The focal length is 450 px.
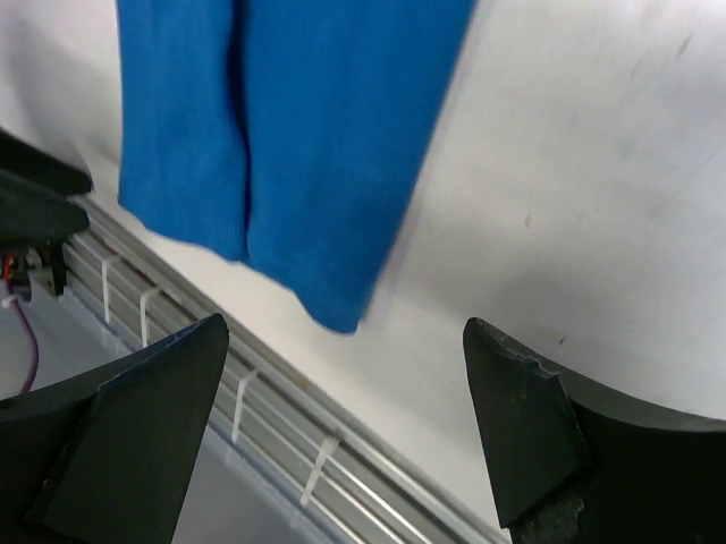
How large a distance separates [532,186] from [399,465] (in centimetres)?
15.8

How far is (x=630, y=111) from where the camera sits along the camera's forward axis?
0.117 m

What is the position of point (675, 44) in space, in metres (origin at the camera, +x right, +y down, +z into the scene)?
(0.076, -0.057, 0.108)

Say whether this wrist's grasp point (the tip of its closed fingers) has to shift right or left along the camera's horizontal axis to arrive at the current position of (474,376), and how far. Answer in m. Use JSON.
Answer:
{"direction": "right", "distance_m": 0.041}

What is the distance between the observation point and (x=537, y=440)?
89mm

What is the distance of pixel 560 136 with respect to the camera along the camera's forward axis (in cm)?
12.9

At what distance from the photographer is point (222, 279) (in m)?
0.248

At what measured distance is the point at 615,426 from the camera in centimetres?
6.2

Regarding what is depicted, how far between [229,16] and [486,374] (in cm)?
15.5

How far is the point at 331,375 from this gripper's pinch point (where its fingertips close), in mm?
83

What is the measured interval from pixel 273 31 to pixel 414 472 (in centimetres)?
20.6

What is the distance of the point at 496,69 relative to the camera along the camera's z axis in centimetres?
13.2

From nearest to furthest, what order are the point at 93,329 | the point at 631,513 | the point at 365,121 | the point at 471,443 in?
the point at 631,513
the point at 365,121
the point at 471,443
the point at 93,329

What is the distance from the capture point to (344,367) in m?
0.217

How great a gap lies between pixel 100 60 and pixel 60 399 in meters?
0.233

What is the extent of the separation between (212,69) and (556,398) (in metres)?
0.163

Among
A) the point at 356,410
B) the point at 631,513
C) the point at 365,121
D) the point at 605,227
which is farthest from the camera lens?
the point at 356,410

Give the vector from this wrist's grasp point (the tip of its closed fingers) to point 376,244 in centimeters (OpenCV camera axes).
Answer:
(1.1, -3.0, 2.1)

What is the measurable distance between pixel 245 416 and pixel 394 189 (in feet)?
0.667

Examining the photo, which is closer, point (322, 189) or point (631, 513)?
point (631, 513)

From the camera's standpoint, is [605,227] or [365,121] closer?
[605,227]

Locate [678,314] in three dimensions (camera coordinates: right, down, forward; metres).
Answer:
(0.092, 0.010, 0.128)

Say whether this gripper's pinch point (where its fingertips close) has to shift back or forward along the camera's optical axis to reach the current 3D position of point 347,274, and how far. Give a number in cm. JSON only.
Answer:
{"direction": "forward", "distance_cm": 3.0}

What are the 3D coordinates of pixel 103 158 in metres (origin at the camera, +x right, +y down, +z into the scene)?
(-0.161, -0.075, 0.274)

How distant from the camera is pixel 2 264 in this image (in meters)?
0.419

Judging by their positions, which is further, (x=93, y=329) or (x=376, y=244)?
(x=93, y=329)

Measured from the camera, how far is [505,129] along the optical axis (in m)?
0.137
